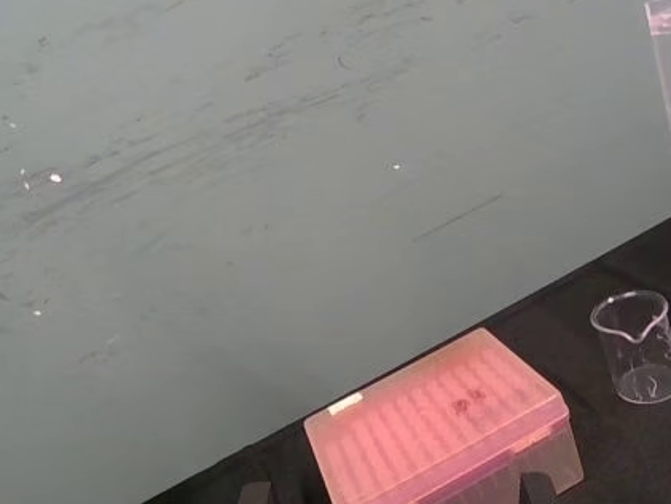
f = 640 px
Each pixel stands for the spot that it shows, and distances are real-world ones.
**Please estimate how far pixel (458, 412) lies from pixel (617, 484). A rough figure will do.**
~8 cm

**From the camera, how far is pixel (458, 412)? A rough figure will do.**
It's 30 cm away.

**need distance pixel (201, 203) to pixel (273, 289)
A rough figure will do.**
Roughly 12 cm in a straight line.

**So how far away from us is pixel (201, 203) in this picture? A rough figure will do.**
Roughly 62 cm from the viewpoint.

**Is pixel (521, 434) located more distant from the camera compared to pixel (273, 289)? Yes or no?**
No

